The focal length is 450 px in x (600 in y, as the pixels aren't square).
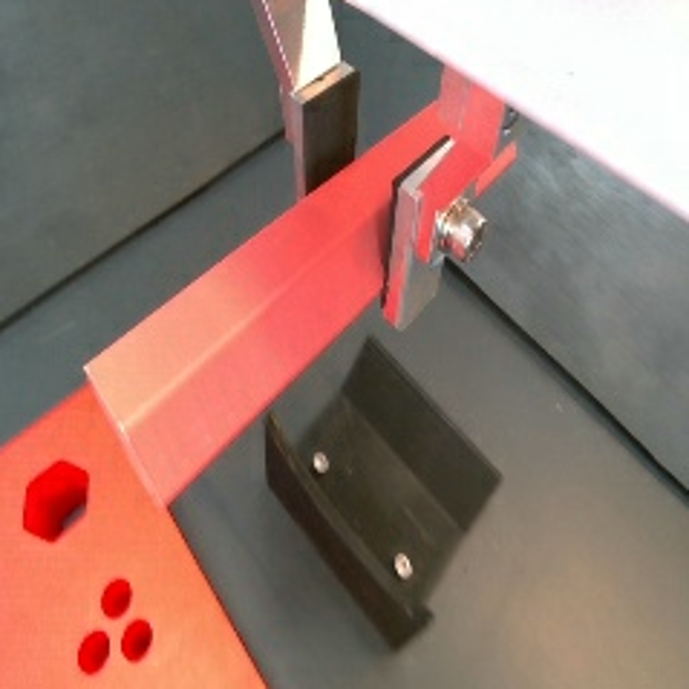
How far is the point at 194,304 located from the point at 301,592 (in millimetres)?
222

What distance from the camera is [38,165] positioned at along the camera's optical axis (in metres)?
0.341

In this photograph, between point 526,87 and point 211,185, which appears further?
point 211,185

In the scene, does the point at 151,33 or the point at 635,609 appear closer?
the point at 635,609

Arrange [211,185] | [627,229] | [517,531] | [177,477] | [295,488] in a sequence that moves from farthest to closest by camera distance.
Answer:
[211,185] > [627,229] > [517,531] > [295,488] > [177,477]

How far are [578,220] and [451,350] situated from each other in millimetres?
131

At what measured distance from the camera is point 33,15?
33.1 cm

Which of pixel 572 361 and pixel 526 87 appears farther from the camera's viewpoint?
pixel 572 361

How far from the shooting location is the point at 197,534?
0.296 m

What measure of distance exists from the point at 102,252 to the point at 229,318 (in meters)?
0.325

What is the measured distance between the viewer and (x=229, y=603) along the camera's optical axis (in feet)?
0.921

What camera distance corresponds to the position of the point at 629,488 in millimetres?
351

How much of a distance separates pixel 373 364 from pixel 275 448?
0.099 metres

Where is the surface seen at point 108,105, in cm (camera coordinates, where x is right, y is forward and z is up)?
(-19.6, 36.7, 14.9)

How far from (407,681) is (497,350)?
0.698ft

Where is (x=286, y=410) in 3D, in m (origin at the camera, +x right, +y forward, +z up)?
(-0.044, 0.343, -0.038)

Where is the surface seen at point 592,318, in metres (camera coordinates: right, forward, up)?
(0.203, 0.372, 0.016)

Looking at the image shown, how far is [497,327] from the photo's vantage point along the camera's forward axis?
0.403 meters

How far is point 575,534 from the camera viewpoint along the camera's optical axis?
329mm

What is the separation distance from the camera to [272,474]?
0.294 m

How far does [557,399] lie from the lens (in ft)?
1.240

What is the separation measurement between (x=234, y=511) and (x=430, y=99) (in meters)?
0.322

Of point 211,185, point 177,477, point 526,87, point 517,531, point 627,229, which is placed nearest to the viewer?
point 526,87
